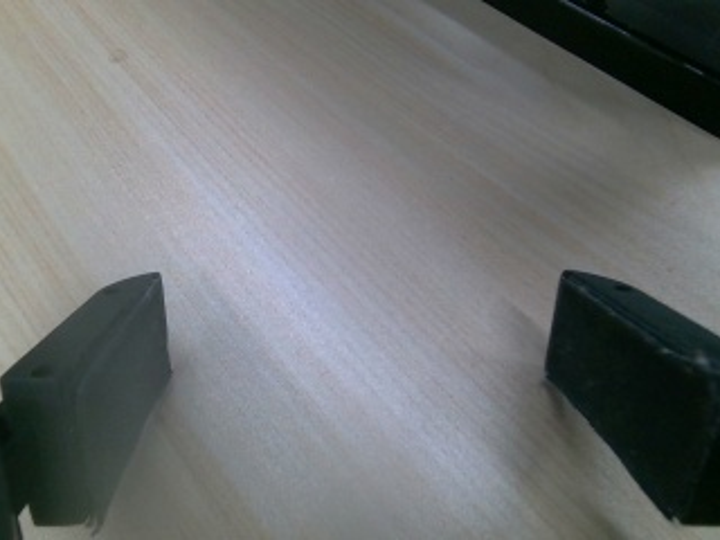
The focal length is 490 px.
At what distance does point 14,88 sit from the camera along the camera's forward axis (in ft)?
0.45

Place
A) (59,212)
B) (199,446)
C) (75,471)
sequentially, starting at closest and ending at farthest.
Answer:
(75,471)
(199,446)
(59,212)

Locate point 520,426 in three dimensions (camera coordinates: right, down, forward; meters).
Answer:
(0.032, 0.031, 0.100)

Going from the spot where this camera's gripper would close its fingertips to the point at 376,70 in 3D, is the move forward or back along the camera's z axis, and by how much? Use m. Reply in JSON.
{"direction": "forward", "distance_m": 0.035}

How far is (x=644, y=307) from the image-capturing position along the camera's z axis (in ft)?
0.26

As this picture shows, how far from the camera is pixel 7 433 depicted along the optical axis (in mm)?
55

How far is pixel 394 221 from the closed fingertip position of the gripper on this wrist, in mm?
23

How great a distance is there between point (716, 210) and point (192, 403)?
0.436ft

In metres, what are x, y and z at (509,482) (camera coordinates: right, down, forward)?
(0.028, 0.040, 0.095)

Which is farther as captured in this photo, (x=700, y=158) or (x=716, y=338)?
(x=700, y=158)

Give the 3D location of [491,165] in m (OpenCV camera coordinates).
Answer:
(0.034, -0.027, 0.132)

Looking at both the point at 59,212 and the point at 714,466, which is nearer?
the point at 714,466

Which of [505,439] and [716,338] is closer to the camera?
[716,338]

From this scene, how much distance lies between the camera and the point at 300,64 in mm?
147

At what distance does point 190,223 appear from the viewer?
0.12m

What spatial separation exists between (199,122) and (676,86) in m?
0.13

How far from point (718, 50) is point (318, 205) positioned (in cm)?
11.5

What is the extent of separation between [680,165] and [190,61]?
0.463 ft

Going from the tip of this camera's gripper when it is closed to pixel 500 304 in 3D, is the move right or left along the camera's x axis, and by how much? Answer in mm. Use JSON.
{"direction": "right", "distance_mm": 33}

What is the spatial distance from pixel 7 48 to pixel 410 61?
0.13m

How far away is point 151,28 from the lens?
0.15m

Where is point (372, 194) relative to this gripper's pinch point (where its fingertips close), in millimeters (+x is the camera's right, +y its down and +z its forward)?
(5, -26, 12)

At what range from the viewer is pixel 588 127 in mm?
140

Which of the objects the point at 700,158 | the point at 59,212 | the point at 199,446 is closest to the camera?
the point at 199,446

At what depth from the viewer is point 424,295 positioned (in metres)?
0.11

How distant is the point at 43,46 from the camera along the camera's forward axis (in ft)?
0.48

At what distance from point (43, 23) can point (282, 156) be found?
0.10 meters
